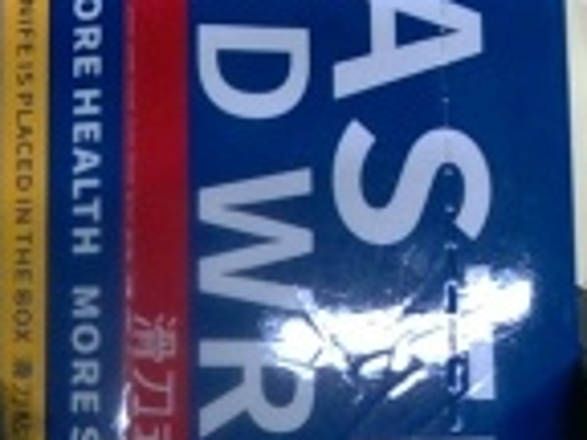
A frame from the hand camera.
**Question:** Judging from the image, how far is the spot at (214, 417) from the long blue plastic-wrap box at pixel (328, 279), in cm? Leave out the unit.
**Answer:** 1.6

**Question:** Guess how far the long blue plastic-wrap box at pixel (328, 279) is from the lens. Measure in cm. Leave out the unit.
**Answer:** 8.2

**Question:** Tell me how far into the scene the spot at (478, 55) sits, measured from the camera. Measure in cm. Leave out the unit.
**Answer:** 8.9

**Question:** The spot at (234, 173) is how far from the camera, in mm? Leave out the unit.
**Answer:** 82

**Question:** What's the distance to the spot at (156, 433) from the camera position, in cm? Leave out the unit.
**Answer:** 7.7

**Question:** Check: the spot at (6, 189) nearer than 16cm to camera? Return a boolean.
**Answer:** true

